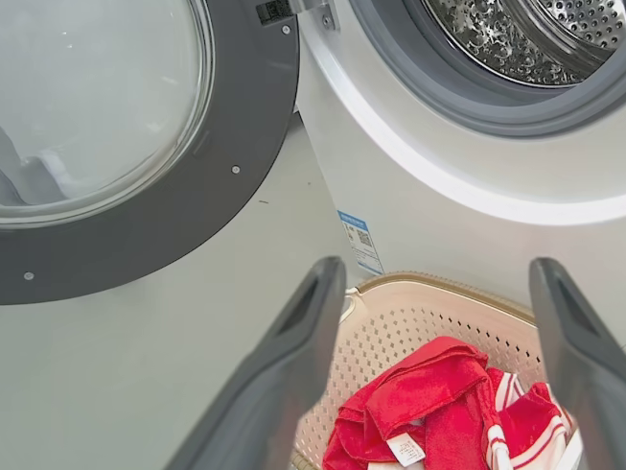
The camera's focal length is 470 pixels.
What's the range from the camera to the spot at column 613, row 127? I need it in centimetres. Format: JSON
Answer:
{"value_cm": 28.3}
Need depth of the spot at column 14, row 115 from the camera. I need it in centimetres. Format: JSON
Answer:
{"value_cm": 35.0}
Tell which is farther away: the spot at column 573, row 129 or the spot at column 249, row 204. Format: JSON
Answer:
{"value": "spot at column 249, row 204"}
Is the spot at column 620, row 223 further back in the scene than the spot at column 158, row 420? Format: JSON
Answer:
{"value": false}
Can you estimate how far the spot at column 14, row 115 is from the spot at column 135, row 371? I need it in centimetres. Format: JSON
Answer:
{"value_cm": 47.2}
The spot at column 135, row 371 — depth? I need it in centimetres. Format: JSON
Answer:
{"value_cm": 73.4}
